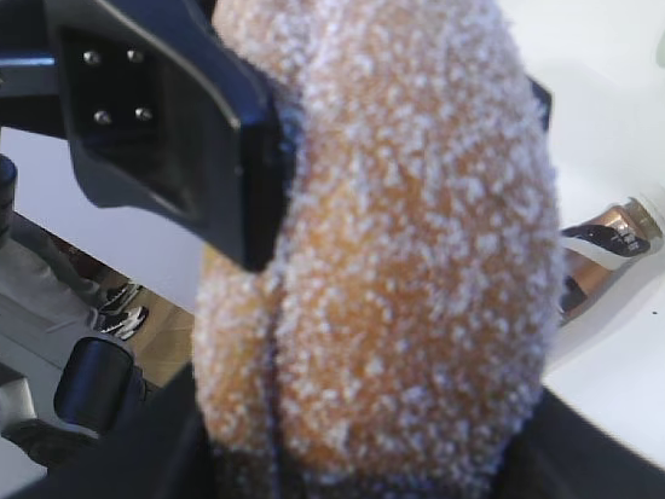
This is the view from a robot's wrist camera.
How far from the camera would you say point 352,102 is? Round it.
about 7 cm
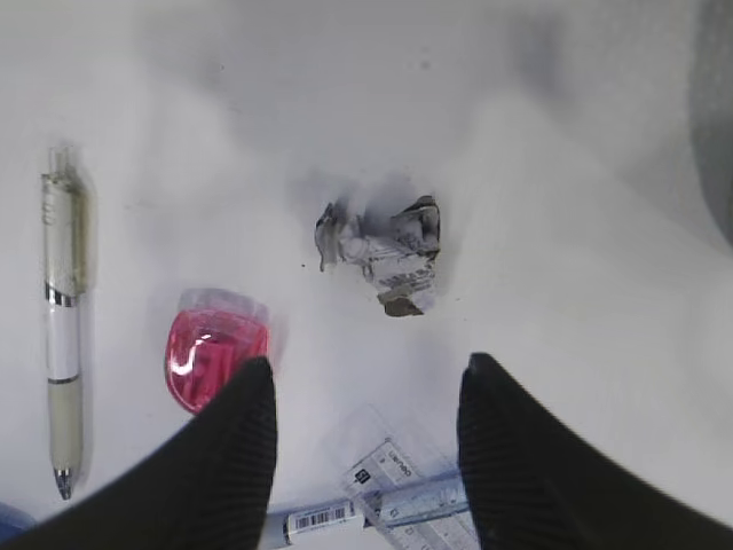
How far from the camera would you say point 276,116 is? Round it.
about 22 cm
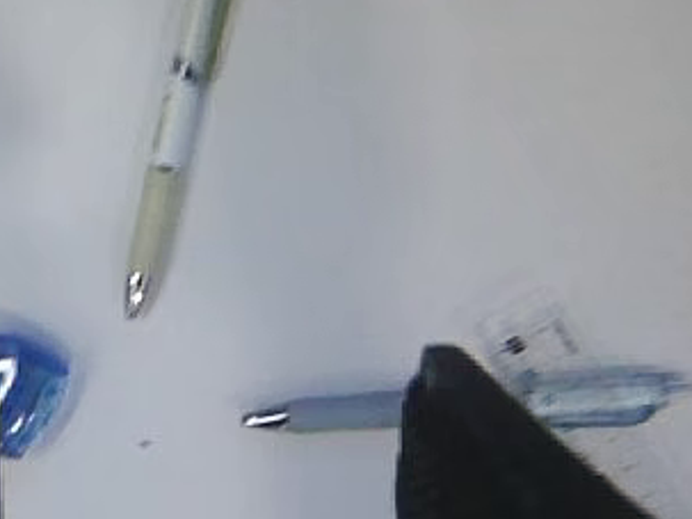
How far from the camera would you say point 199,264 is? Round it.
about 39 cm
